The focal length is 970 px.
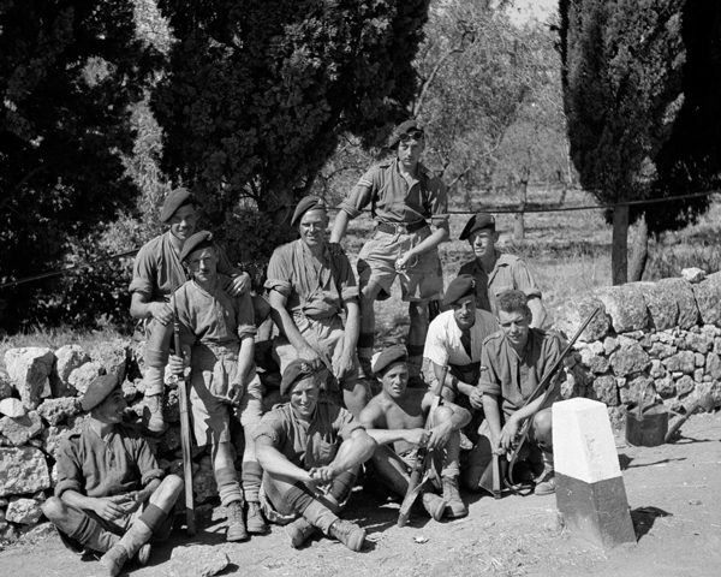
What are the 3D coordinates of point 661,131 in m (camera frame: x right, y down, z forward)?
(3.47, -1.81, 11.17)

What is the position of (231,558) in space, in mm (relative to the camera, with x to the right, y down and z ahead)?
(-807, 1685, 6051)

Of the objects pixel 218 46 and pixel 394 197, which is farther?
pixel 218 46

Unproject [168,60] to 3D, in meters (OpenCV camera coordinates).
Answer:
(-1.96, -2.33, 9.91)

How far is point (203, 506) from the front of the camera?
6922 millimetres

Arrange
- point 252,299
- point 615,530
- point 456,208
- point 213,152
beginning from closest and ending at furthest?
point 615,530, point 252,299, point 213,152, point 456,208

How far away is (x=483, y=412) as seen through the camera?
23.0ft

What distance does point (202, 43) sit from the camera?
9750 mm

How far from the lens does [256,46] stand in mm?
9766

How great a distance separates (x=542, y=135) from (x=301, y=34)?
13131mm

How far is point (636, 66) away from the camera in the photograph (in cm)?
1088

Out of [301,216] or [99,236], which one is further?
[99,236]

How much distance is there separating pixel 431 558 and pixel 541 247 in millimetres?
13486

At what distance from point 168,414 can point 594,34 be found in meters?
7.04

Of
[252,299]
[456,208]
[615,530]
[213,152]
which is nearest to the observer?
[615,530]

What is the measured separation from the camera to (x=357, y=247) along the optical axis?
18.7 meters

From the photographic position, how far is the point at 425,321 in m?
8.02

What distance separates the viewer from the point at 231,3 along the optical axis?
9.72 m

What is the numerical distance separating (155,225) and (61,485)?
295 inches

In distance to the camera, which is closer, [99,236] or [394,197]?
[394,197]

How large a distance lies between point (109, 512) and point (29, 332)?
168 inches

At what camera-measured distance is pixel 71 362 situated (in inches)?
262

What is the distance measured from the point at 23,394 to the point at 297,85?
4.54 metres
